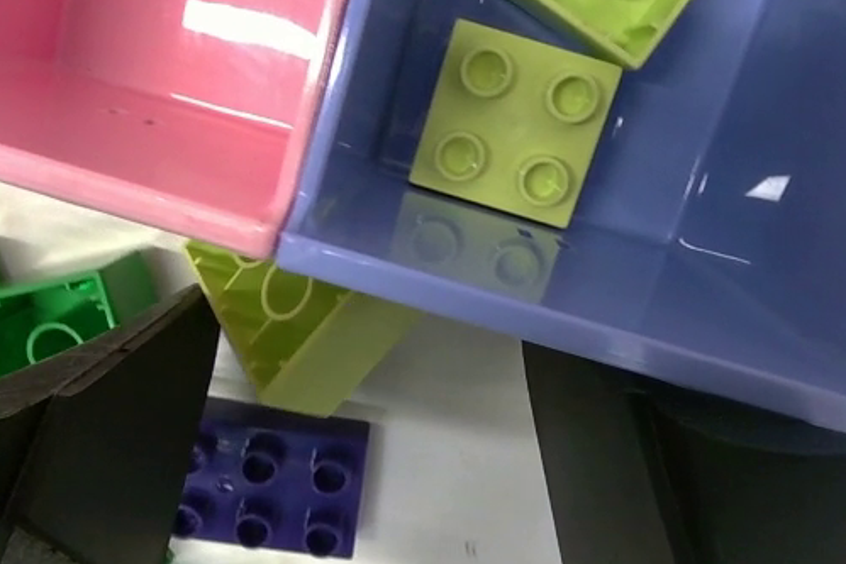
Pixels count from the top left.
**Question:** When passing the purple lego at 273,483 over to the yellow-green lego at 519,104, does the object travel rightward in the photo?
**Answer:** yes

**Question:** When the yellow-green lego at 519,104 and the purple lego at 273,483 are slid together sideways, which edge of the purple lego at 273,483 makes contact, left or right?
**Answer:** right

